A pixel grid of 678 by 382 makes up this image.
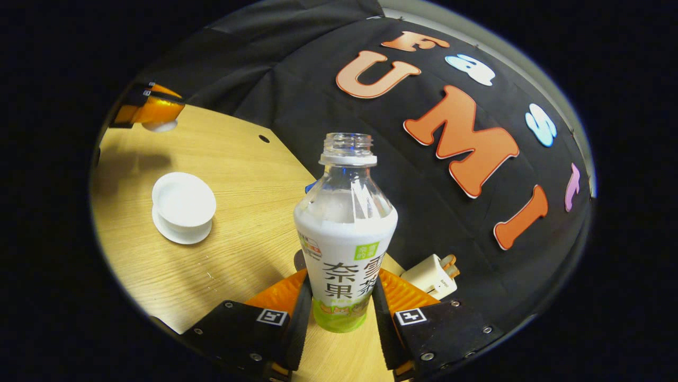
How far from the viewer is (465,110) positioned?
376mm

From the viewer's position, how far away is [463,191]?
426mm

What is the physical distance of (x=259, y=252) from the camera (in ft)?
0.795

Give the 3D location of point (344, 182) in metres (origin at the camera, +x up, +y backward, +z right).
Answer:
(0.008, -0.086, 0.002)

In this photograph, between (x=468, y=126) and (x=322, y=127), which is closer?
(x=468, y=126)

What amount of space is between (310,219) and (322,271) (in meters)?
0.036

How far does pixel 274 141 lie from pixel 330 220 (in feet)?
2.295

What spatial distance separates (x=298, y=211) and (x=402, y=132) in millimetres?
513

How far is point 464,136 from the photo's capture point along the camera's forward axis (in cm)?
39.7

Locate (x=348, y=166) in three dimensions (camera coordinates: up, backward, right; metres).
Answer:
(0.016, -0.083, 0.004)

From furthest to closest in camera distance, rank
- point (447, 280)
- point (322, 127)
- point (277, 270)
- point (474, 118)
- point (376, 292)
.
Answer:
point (322, 127), point (474, 118), point (447, 280), point (277, 270), point (376, 292)

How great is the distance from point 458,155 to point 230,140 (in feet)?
2.327

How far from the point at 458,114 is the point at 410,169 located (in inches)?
11.09

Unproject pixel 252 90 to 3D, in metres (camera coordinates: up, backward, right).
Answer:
(0.582, -0.594, -0.429)

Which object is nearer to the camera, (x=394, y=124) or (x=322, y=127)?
(x=394, y=124)

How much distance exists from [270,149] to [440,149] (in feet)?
1.918

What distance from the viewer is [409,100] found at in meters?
0.454

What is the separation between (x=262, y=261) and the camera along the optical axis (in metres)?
0.233

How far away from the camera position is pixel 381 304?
83 mm

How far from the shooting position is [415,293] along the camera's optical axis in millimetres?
89

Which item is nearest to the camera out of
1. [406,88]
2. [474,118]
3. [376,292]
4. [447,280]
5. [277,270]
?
[376,292]

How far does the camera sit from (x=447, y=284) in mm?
297

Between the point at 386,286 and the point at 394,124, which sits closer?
the point at 386,286
